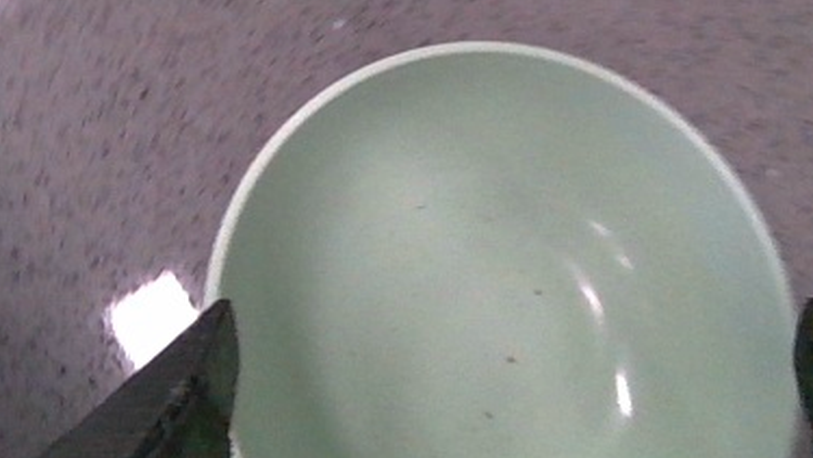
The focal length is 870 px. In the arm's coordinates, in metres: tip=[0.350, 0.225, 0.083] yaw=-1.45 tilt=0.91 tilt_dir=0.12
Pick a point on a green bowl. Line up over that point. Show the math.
Green bowl: at (506, 335)
Where the gripper would land: (452, 410)
Gap right in the picture ≈ 0.016 m
Gap up in the picture ≈ 0.020 m
Picture right, in the arm's axes = (cos(yaw), sin(yaw)) = (cos(-1.45), sin(-1.45)) = (0.121, -0.993)
Picture up, in the arm's axes = (-sin(yaw), cos(yaw)) = (0.993, 0.121)
Move = gap right × picture right + gap up × picture up = 0.016 × (0.121, -0.993) + 0.020 × (0.993, 0.121) = (0.022, -0.013) m
New position = tip + move = (0.350, 0.225) + (0.022, -0.013) = (0.372, 0.212) m
Distance to move = √(0.022² + (-0.013)²) = 0.026 m
Lined up already (within 0.02 m)? 0.026 ≥ 0.02, so no
